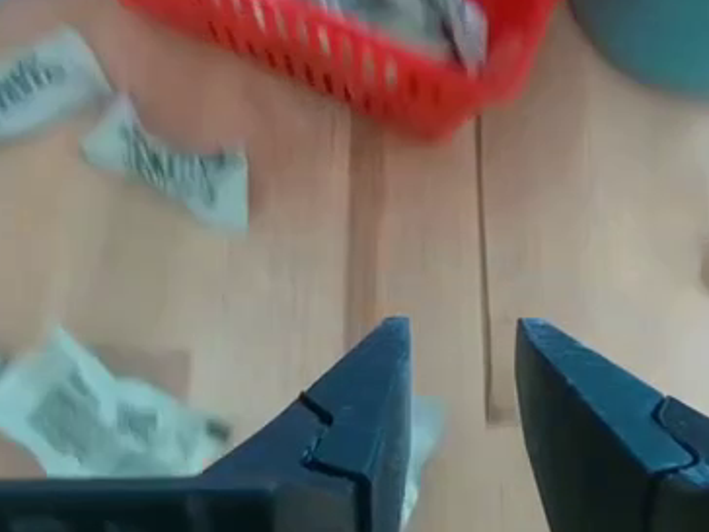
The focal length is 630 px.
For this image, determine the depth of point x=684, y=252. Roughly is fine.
21cm
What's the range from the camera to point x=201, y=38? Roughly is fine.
22cm
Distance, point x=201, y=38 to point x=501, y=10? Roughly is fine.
11cm
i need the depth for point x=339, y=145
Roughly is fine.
22cm
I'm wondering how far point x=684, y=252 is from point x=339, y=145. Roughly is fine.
13cm
